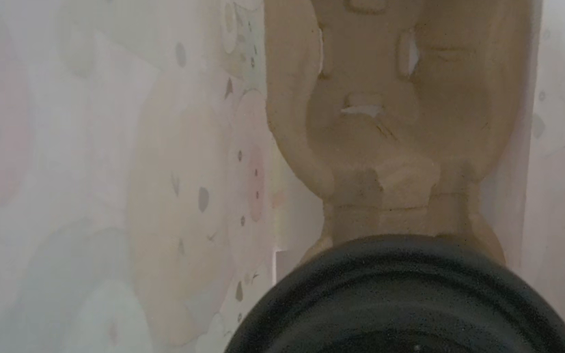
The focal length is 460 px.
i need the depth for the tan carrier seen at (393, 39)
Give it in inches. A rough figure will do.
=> 8 in
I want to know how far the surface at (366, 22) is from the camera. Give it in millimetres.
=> 208 mm
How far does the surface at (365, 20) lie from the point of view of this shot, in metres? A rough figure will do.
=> 0.21 m
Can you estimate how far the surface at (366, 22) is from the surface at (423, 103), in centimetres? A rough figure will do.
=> 4 cm
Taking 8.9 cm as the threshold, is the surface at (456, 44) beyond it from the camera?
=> Yes
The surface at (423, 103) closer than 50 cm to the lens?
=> Yes
